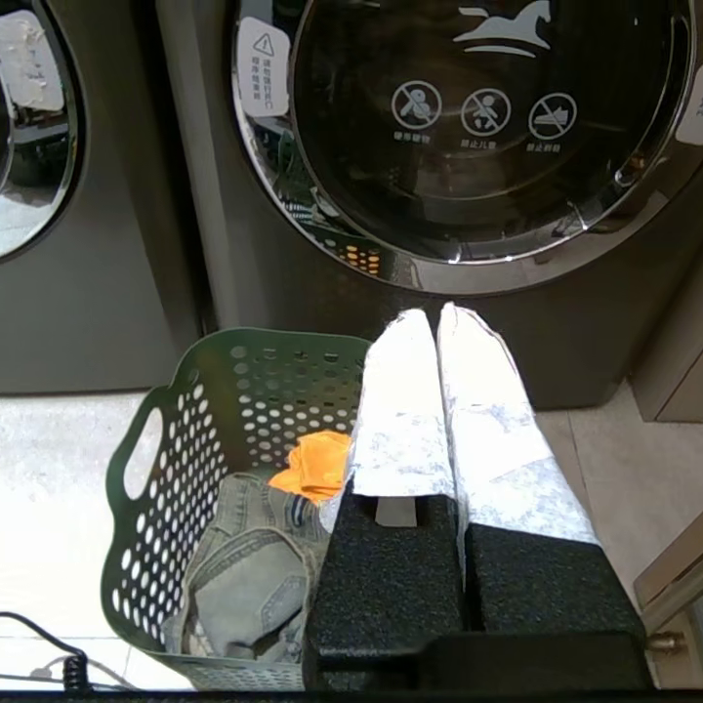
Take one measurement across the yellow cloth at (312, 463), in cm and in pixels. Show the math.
Actual span ≈ 9.1 cm
Endpoints: (302, 495), (324, 431)
Span in the image = √((324 − 302)² + (495 − 431)²) = 68 px
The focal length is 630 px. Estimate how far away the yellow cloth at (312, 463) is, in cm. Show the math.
Depth = focal length × actual span / span in the image = 630 × 9.1 / 68 = 84.3 cm
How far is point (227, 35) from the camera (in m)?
0.612
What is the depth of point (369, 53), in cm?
62.6
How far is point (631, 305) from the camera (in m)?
0.910
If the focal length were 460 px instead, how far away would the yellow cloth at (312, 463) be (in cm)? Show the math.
Depth = focal length × actual span / span in the image = 460 × 9.1 / 68 = 61.6 cm
